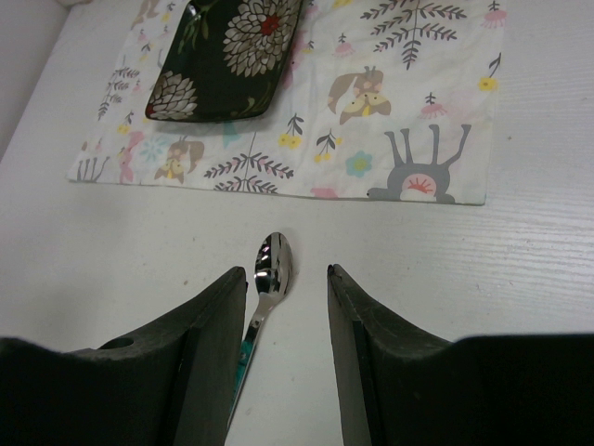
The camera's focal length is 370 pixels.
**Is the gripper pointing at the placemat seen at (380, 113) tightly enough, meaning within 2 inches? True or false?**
false

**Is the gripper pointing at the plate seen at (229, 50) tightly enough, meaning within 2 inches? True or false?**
false

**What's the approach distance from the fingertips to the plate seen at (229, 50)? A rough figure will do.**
15 inches

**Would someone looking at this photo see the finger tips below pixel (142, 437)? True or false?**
false

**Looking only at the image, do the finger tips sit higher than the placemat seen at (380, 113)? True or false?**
false

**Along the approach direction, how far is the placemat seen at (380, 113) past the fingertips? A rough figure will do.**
8 inches

